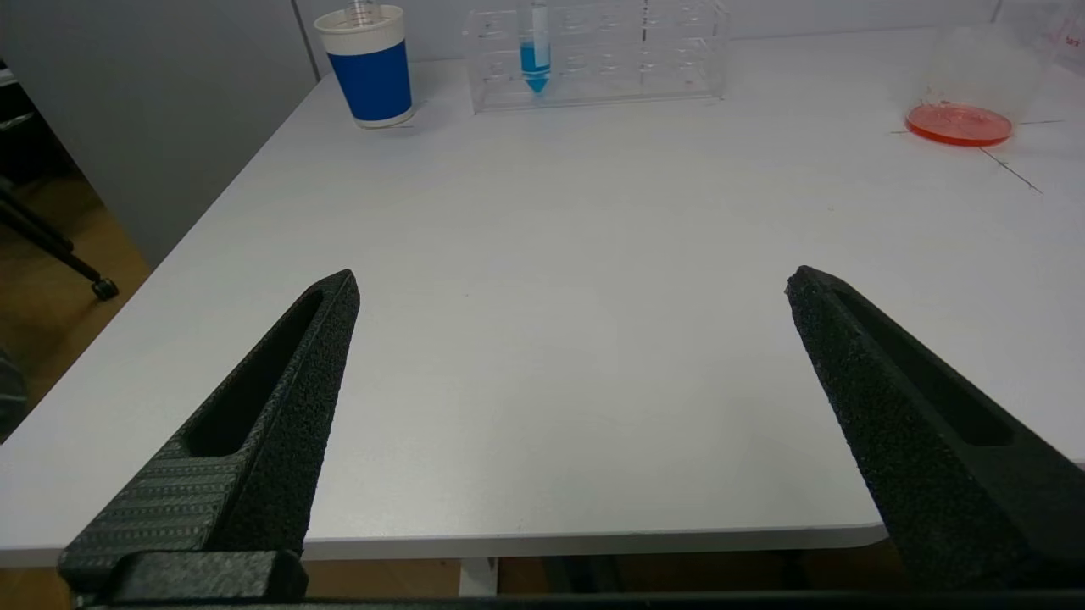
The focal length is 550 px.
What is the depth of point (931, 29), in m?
0.608
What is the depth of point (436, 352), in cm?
29.4
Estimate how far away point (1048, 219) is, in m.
0.336
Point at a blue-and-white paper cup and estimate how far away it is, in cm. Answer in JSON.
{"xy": [367, 47], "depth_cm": 46.3}
